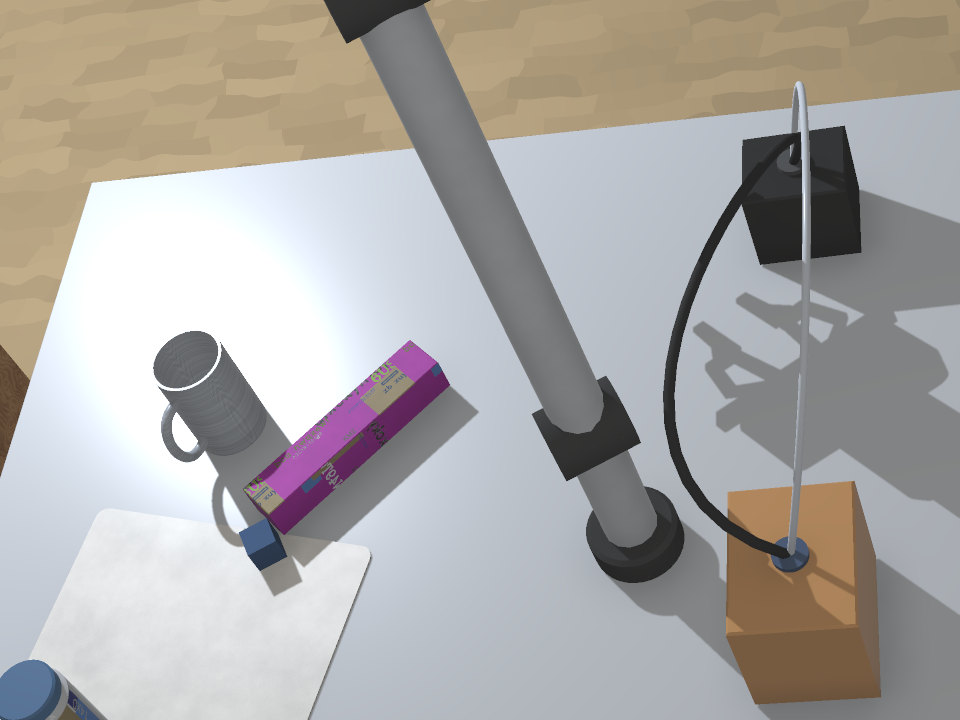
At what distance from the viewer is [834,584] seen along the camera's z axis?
1472 mm

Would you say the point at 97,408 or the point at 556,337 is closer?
the point at 556,337

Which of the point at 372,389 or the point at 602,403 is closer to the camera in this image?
the point at 602,403

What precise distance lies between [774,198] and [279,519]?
0.525m

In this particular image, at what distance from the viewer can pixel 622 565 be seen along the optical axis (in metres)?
1.640

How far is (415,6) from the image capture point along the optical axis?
124.1 centimetres

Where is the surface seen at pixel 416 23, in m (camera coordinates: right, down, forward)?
(-0.040, -0.212, 1.249)

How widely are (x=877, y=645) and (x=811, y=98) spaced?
54.00 inches

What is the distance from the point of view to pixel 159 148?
312.9cm

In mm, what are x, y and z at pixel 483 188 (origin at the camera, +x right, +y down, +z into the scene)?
(2, -116, 1342)

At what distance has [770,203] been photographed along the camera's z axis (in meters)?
1.746

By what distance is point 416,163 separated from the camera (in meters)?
2.029

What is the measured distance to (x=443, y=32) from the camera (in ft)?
10.130

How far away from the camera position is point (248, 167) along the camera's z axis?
210.0cm

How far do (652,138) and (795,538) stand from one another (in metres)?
0.592

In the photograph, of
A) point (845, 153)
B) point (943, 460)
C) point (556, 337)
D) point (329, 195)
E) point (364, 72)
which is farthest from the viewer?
point (364, 72)

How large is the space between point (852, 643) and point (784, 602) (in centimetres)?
5.8
